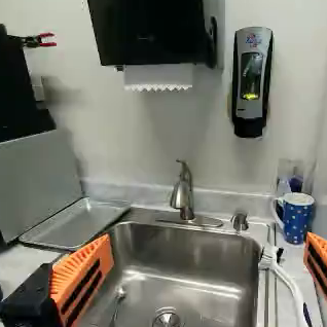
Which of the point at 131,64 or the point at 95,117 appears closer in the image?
the point at 131,64

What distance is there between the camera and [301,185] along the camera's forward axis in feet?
2.380

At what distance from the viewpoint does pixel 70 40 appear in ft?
3.267

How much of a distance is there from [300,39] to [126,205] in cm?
83.3

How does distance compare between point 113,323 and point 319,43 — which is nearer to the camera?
point 319,43

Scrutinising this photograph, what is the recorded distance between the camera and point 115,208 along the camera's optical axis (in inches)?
40.82

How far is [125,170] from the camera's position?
3.503ft

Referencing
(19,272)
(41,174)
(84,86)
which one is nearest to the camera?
(19,272)

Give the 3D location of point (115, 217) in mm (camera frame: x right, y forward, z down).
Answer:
(-173, 947, 206)

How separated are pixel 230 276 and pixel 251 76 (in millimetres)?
644

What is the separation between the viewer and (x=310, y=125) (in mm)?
709

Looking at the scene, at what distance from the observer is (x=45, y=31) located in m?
1.029

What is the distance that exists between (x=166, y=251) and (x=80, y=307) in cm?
78.9

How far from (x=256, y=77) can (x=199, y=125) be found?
26.8cm

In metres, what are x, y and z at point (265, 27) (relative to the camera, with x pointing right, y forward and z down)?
(0.293, 0.701, -0.388)

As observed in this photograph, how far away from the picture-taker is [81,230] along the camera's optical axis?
0.896 meters

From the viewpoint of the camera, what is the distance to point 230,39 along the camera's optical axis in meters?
0.759
